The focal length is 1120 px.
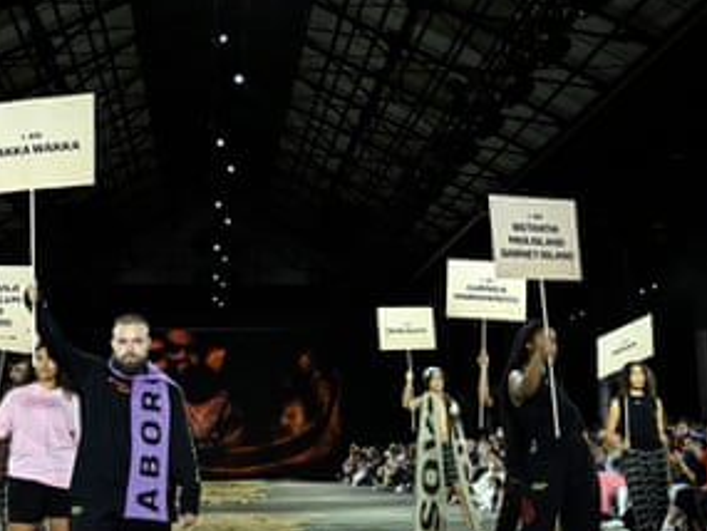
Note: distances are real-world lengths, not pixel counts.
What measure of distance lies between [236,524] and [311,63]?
44.7 feet

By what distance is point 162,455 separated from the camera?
4505 mm

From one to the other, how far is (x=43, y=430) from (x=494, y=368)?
26.7 metres

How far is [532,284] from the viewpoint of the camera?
27227mm

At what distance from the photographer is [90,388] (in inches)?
178

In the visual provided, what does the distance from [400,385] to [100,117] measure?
13.6 m

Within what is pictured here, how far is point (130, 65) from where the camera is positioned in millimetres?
25574

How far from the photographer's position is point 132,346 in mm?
4556

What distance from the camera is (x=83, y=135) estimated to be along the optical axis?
5495mm

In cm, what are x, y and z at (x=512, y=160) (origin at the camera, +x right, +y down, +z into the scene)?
(354, -236, 2511)

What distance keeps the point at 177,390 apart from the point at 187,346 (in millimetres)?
29900

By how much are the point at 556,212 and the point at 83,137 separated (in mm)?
3068

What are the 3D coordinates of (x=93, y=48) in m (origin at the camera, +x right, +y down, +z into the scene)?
(-5.52, -4.59, 23.49)

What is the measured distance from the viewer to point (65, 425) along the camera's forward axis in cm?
611

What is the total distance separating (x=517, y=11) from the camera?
16.3 m

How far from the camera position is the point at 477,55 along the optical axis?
2115 cm

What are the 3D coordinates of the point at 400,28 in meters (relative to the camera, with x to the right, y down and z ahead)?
(0.88, -4.47, 21.09)
